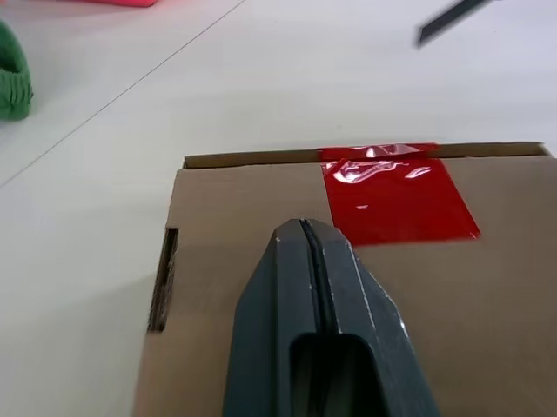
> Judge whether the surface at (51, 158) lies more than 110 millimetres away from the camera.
Yep
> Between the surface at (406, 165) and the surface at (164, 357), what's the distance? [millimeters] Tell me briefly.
Best guess: 99 millimetres.
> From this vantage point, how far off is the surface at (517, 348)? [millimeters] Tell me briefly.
Approximately 83 millimetres.
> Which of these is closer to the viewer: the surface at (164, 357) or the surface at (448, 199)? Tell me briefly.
The surface at (164, 357), by the look of it.
